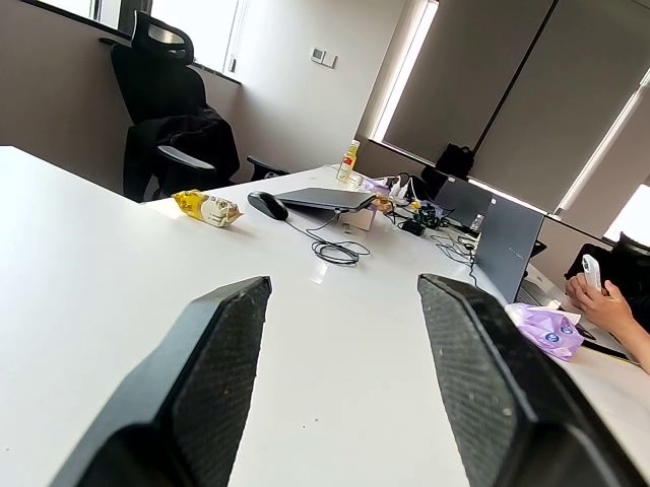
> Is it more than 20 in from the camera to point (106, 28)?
yes
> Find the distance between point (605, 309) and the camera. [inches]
approx. 32.1 in
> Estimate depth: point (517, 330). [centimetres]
approx. 6.3 cm
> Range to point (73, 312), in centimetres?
approx. 27.0 cm
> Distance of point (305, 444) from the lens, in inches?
approx. 9.7 in
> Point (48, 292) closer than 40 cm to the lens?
yes
